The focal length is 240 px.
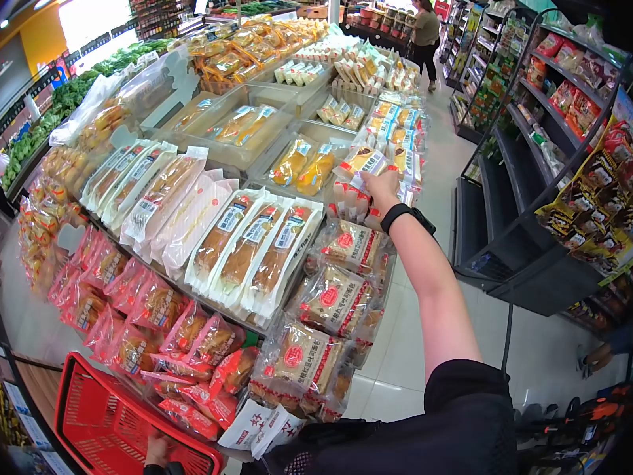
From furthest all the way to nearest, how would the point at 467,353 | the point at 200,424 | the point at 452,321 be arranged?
the point at 200,424 > the point at 452,321 > the point at 467,353

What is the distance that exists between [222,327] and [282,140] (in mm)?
527

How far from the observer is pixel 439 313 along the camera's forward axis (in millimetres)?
270

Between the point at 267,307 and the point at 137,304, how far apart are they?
0.302 meters

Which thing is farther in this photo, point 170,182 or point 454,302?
point 170,182

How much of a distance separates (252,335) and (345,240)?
298 millimetres

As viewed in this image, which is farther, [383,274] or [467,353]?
[383,274]

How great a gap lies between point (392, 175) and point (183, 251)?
444 millimetres

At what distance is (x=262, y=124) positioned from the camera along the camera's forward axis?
580mm

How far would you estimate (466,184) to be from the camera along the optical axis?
166.2cm

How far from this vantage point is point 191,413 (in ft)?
1.101

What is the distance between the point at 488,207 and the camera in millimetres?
1225

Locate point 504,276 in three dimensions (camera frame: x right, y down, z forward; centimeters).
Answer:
(114.6, 23.9, 113.9)

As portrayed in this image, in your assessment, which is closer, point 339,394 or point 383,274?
point 339,394

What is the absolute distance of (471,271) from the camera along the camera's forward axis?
1.303 metres

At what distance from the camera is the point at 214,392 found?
373mm

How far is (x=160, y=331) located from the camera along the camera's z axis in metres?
0.479

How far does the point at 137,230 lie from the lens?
0.396m

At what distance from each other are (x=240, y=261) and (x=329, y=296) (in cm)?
17.6

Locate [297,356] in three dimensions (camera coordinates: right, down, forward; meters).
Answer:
(-0.031, 0.201, 0.378)

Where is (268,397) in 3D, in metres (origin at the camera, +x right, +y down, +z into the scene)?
(-0.088, 0.309, 0.388)

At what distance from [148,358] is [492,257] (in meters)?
1.575

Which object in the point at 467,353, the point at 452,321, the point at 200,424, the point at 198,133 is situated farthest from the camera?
the point at 198,133
